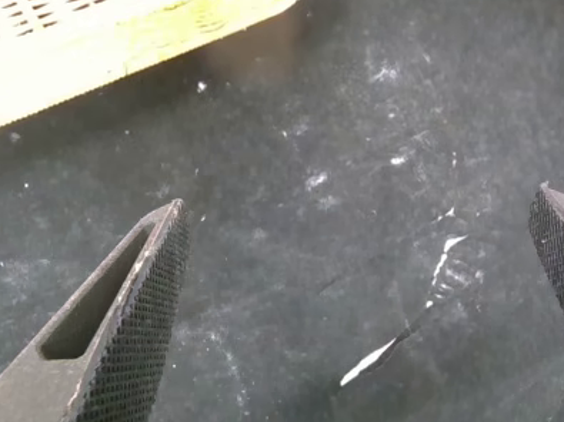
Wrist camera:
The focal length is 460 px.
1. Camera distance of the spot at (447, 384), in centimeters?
approximately 29 centimeters
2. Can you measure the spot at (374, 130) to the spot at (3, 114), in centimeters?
approximately 21 centimeters
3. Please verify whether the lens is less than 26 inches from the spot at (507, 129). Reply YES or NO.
YES
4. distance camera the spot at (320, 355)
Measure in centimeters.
approximately 27 centimeters
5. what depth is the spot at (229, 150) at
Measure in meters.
approximately 0.27 meters
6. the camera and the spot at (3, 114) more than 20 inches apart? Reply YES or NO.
NO
